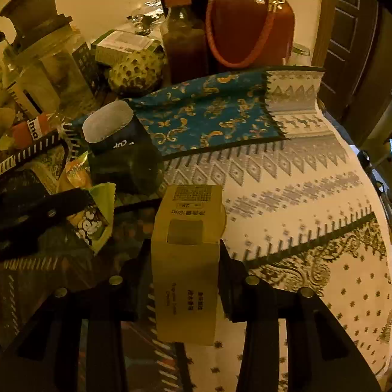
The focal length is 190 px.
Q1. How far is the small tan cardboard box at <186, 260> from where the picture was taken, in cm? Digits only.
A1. 9.5

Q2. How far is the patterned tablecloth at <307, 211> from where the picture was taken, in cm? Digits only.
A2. 14.7

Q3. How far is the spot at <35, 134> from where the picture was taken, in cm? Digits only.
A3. 16.2

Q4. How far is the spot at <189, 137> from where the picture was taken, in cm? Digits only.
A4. 18.9

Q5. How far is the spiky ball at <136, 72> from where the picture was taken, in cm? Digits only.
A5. 18.4

